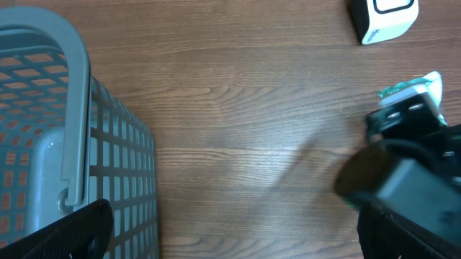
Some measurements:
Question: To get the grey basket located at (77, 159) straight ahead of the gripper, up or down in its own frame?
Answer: down

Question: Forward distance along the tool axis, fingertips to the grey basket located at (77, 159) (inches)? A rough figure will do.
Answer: 3in

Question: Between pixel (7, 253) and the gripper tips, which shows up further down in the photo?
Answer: pixel (7, 253)

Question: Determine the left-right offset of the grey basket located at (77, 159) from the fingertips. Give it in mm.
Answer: 110mm to the left

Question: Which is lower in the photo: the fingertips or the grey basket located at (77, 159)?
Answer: the fingertips

